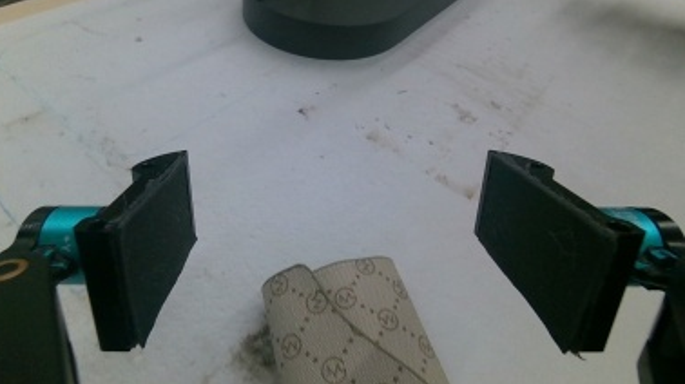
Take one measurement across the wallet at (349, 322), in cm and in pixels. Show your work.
True size: about 6.2 cm
Edge pixels: (267, 322), (421, 322)
Apparent size = 421 - 267 = 154 px
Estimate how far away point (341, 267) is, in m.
0.165
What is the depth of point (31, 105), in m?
0.256
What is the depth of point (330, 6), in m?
0.375
